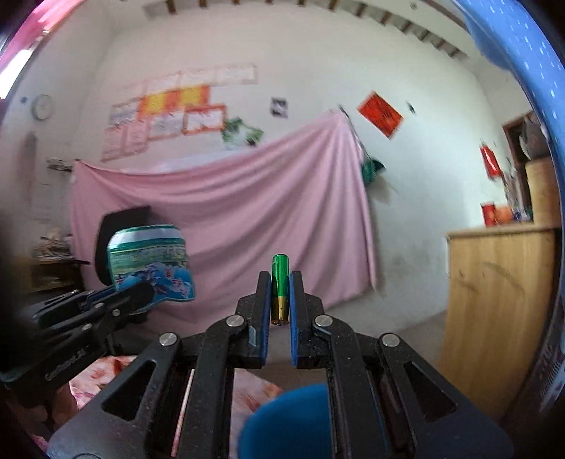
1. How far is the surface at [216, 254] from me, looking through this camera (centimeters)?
Seen from the camera, the surface at [216, 254] lies at a depth of 110.1 cm.
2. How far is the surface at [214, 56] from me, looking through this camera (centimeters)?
Seen from the camera, the surface at [214, 56] lies at a depth of 126.1 cm.
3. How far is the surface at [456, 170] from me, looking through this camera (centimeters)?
Seen from the camera, the surface at [456, 170] lies at a depth of 145.2 cm.
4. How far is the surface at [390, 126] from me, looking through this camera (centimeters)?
Seen from the camera, the surface at [390, 126] lies at a depth of 137.9 cm.
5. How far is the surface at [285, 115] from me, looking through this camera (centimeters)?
Seen from the camera, the surface at [285, 115] lies at a depth of 127.9 cm.
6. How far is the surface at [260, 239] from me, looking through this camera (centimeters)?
Seen from the camera, the surface at [260, 239] lies at a depth of 114.7 cm.
